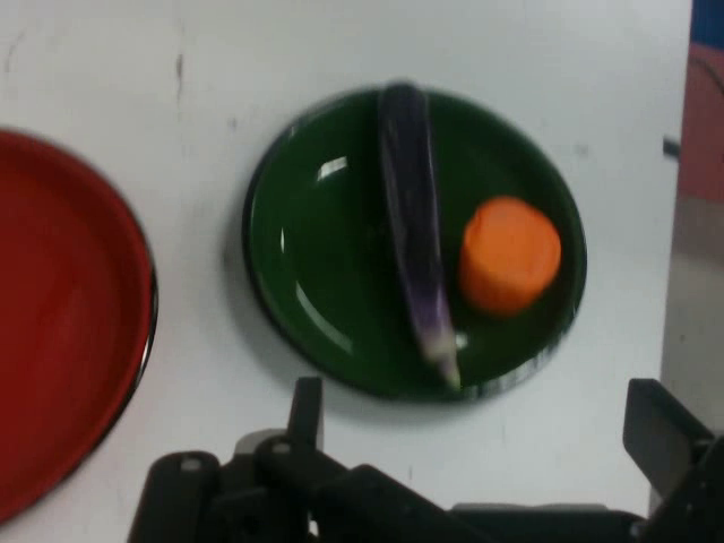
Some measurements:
**Jaw opening for the eggplant?
a: 0.029 m
b: 0.054 m**
a: 0.029 m

